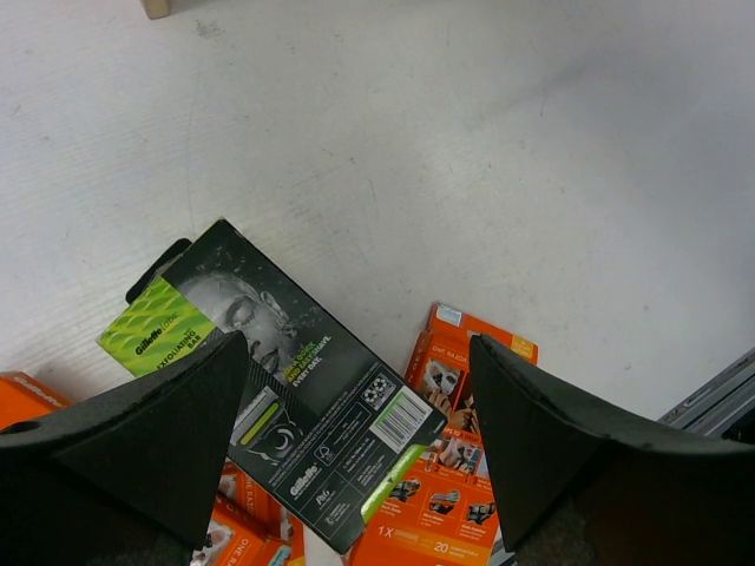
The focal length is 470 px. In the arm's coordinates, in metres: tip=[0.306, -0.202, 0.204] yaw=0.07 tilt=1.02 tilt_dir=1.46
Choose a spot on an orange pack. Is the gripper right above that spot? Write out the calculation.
Orange pack: at (439, 518)
Where the gripper would land: (309, 338)
Gap right in the picture ≈ 0.098 m
Gap up in the picture ≈ -0.125 m
Picture right, in the arm's axes = (cos(yaw), sin(yaw)) = (cos(0.07), sin(0.07)) = (0.998, 0.070)
Picture up, in the arm's axes = (-sin(yaw), cos(yaw)) = (-0.070, 0.998)
Move = gap right × picture right + gap up × picture up = 0.098 × (0.998, 0.070) + (-0.125) × (-0.070, 0.998) = (0.107, -0.118) m
Target = tip + move = (0.306, -0.202) + (0.107, -0.118) = (0.413, -0.320) m
Length of the move = √(0.107² + (-0.118)²) = 0.159 m
Lined up (within 0.02 m)? 0.159 ≥ 0.02, so no
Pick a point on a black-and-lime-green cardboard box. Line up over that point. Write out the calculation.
Black-and-lime-green cardboard box: at (332, 427)
Where the gripper would land: (309, 338)
Gap right in the picture ≈ 0.013 m
Gap up in the picture ≈ -0.050 m
Picture right, in the arm's axes = (cos(yaw), sin(yaw)) = (cos(0.07), sin(0.07)) = (0.998, 0.070)
Picture up, in the arm's axes = (-sin(yaw), cos(yaw)) = (-0.070, 0.998)
Move = gap right × picture right + gap up × picture up = 0.013 × (0.998, 0.070) + (-0.050) × (-0.070, 0.998) = (0.016, -0.049) m
Target = tip + move = (0.306, -0.202) + (0.016, -0.049) = (0.322, -0.251) m
Length of the move = √(0.016² + (-0.049)²) = 0.052 m
Lined up before moving (within 0.02 m)? 0.052 ≥ 0.02, so no
